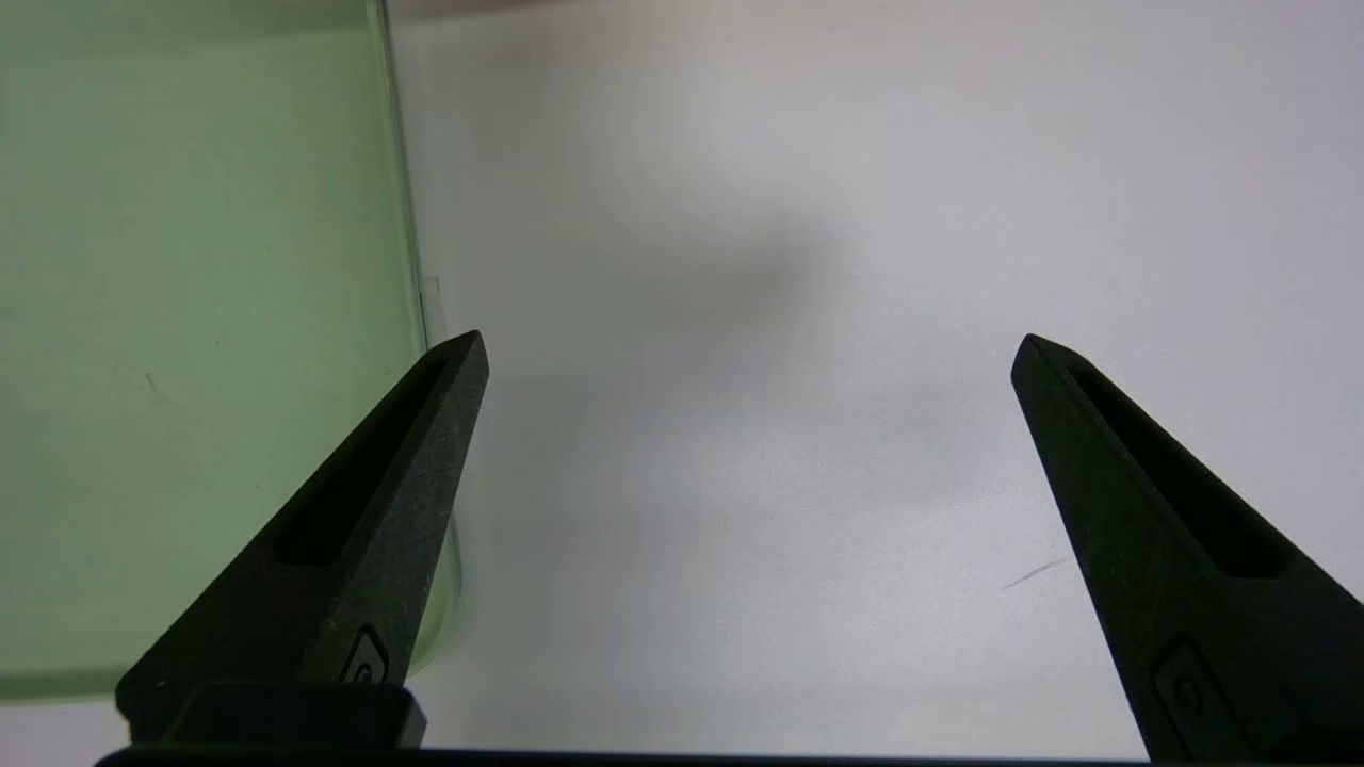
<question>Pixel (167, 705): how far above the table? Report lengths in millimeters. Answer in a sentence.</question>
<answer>Measured up from the table, pixel (167, 705) is at 186 millimetres.</answer>
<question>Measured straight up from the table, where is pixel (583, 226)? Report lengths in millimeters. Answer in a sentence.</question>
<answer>Measured up from the table, pixel (583, 226) is at 0 millimetres.</answer>
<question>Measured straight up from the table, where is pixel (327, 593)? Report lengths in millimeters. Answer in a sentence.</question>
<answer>Relative to the table, the height of pixel (327, 593) is 175 millimetres.</answer>
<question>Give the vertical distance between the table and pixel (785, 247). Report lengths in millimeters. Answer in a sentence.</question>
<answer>Measured up from the table, pixel (785, 247) is at 0 millimetres.</answer>
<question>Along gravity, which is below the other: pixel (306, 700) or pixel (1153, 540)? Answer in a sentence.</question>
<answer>The one that's lower is pixel (1153, 540).</answer>
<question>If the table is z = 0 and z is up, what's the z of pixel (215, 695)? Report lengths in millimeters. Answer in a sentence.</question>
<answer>Relative to the table, the height of pixel (215, 695) is 186 millimetres.</answer>
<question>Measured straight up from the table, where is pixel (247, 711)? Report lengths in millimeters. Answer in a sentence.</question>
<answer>Measured up from the table, pixel (247, 711) is at 187 millimetres.</answer>
